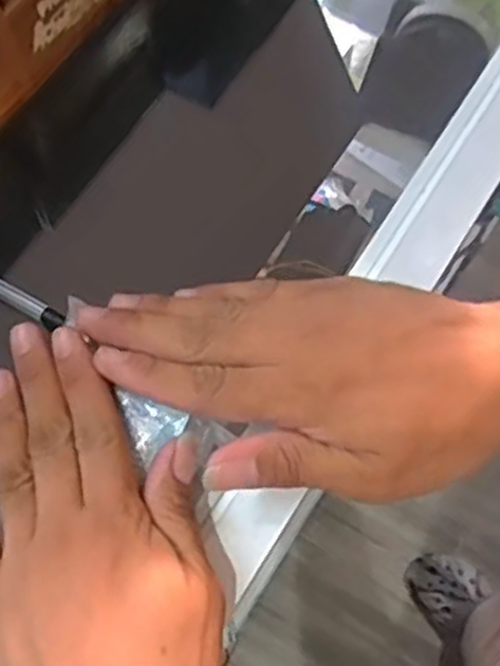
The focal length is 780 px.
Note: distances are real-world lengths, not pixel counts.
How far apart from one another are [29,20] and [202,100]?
0.959ft

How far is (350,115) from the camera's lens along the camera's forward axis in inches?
27.41

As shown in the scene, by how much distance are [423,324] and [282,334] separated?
2.27 inches

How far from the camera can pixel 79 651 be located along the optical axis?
0.261 meters

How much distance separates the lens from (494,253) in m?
1.560

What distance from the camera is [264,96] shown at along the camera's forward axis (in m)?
0.681

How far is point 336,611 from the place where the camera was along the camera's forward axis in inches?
51.14

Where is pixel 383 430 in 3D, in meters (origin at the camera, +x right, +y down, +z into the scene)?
(0.051, 0.038, 0.301)

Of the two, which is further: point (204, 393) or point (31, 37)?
point (31, 37)

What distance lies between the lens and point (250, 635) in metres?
1.265

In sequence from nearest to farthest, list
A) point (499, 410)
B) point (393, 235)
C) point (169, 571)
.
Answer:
point (169, 571)
point (499, 410)
point (393, 235)

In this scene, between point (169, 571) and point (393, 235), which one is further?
point (393, 235)

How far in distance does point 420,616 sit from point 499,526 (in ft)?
0.709

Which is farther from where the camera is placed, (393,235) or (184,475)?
(393,235)

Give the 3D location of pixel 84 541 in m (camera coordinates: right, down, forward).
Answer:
(-0.062, 0.078, 0.285)

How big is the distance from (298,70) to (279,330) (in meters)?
0.414

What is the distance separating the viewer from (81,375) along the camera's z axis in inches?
12.74

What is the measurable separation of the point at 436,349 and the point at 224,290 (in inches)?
3.84

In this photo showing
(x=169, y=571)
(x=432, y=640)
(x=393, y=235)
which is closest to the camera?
(x=169, y=571)

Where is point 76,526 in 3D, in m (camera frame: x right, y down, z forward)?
(-0.066, 0.074, 0.289)

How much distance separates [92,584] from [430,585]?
1.101 m

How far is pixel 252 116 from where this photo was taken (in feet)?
2.264

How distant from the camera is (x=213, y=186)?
72.0 centimetres
